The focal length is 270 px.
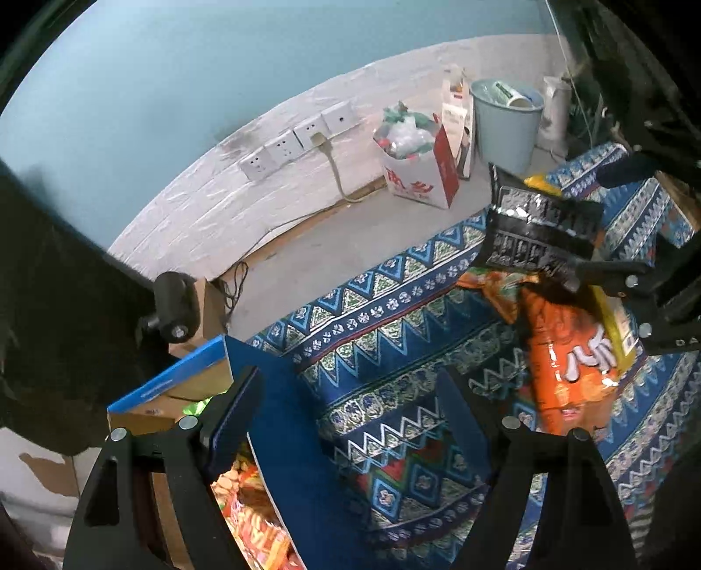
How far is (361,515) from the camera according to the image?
186mm

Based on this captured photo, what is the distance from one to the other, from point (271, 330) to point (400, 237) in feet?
1.850

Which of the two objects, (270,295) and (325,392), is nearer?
(325,392)

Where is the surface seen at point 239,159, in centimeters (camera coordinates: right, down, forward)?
(-28.8, -35.9, 60.4)

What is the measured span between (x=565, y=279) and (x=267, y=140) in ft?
2.291

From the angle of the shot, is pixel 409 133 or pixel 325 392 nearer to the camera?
pixel 325 392

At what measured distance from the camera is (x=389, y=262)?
10.81 inches

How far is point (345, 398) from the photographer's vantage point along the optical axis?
23.4 centimetres

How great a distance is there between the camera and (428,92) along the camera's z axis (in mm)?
611

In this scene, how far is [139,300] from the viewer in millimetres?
669

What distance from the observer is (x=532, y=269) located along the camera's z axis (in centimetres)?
17.6

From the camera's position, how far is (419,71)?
0.546 metres

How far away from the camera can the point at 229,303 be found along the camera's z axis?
862 millimetres

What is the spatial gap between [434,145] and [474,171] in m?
0.332

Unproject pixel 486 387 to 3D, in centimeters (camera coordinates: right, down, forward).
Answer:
(12.6, 8.4, 21.2)

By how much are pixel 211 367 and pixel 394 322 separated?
175mm

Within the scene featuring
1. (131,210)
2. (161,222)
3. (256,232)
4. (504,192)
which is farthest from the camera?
(256,232)
